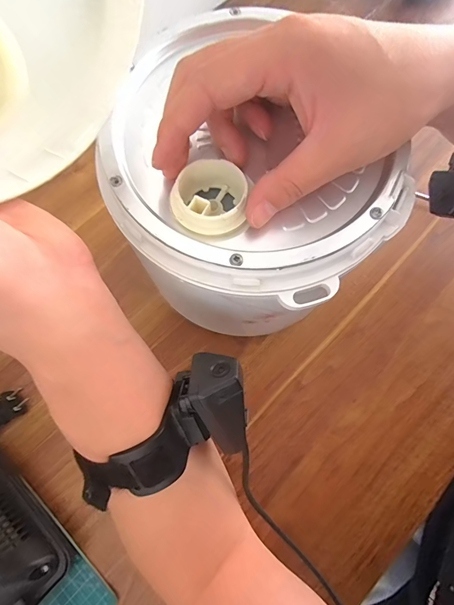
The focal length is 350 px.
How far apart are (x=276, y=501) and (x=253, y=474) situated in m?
0.032

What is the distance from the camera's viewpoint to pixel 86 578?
1.045 ft

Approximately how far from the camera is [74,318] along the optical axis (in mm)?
148

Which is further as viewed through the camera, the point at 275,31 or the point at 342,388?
the point at 342,388

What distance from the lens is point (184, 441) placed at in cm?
21.3

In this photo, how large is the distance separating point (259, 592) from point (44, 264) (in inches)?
9.36

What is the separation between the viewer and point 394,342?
373mm

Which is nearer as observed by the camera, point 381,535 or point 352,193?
point 352,193

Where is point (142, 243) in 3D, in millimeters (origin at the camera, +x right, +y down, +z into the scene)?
(-50, -35, 207)

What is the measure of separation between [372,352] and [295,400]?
97 mm

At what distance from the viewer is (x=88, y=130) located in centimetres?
17.3

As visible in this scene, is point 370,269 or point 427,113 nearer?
point 427,113

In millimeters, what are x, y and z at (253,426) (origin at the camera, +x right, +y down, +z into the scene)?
(27, 125, 349)

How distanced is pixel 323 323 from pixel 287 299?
0.193 meters

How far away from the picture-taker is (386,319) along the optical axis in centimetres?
37.9

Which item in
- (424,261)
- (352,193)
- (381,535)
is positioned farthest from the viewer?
(424,261)

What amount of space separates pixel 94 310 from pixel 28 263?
0.037 meters

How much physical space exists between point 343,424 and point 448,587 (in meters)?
0.138

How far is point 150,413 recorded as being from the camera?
0.192 meters

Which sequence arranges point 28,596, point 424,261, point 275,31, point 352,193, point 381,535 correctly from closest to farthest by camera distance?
1. point 275,31
2. point 352,193
3. point 28,596
4. point 381,535
5. point 424,261

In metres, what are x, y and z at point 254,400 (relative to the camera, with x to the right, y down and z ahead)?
(0.028, 0.101, 0.358)

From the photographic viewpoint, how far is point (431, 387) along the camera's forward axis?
0.361m

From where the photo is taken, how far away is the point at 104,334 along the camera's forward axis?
0.163 metres
